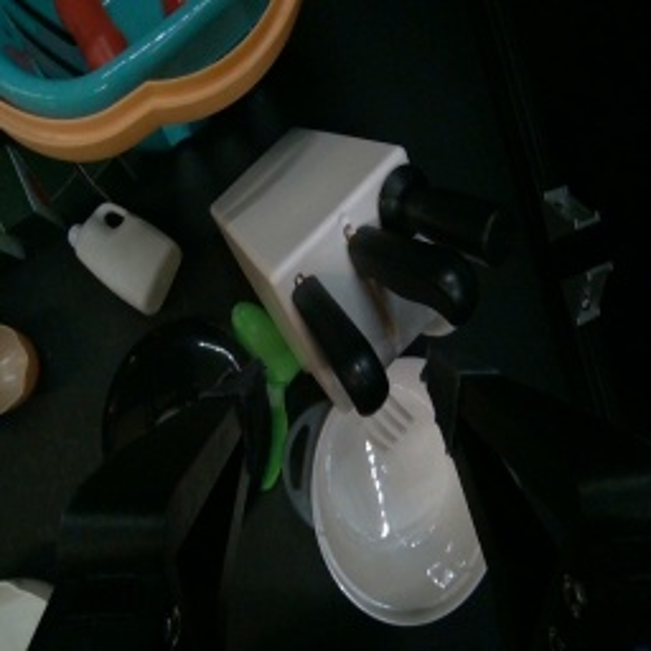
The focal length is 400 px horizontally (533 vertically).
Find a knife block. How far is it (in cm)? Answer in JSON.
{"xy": [288, 217], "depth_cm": 18.5}
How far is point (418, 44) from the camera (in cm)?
32.5
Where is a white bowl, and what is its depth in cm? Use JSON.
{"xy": [395, 527], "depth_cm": 28.3}
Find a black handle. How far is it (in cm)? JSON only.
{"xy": [354, 359], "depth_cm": 12.3}
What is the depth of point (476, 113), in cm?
32.4
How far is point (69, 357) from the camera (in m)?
0.278
